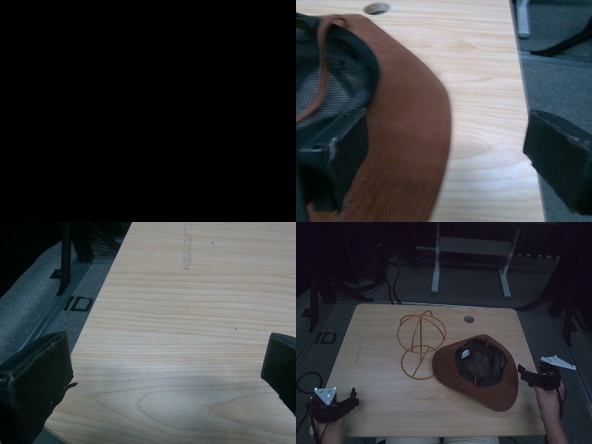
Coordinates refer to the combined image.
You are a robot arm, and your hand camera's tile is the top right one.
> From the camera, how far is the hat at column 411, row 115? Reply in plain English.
Estimated at 196 mm.
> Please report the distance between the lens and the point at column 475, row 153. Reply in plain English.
Roughly 205 mm.
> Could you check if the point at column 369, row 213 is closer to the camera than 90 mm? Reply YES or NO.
NO
